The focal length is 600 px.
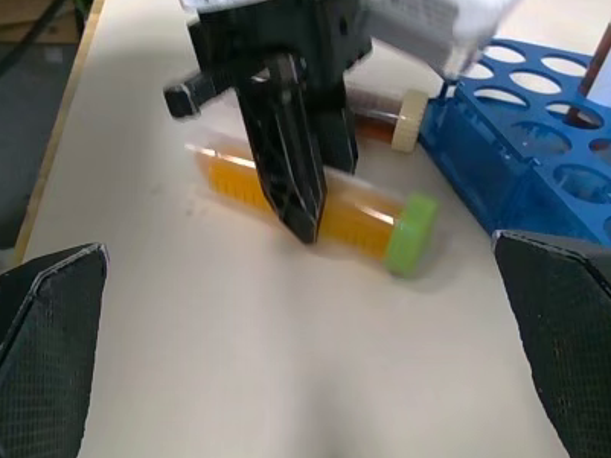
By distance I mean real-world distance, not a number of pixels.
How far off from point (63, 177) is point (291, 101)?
12.7 centimetres

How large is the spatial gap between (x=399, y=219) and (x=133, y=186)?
126 millimetres

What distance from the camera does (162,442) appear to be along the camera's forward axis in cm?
18.7

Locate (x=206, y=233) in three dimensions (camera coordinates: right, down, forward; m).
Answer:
(-0.044, 0.002, 0.264)

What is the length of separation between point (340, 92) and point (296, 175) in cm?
5.0

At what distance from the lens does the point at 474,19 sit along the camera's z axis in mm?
185

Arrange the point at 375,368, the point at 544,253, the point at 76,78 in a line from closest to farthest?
the point at 544,253 < the point at 375,368 < the point at 76,78

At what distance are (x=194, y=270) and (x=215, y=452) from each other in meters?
0.08

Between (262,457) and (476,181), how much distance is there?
17.2cm

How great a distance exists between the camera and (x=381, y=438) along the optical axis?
19.9 centimetres

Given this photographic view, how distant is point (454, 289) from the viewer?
0.26 metres

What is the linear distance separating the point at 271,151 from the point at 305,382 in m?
0.09

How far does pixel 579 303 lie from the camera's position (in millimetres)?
82

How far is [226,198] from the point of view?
0.935 ft

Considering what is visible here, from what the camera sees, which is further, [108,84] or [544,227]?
[108,84]

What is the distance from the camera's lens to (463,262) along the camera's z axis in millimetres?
272

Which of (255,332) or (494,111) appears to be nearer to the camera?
(255,332)

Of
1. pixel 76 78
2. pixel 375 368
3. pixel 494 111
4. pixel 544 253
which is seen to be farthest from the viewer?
pixel 76 78

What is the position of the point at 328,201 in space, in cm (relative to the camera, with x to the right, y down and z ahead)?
(0.9, -1.2, 25.9)

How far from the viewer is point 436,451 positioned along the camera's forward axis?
0.20 metres

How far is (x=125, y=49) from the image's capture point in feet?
1.26

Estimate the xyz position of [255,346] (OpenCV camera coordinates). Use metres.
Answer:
(-0.019, 0.043, 0.221)
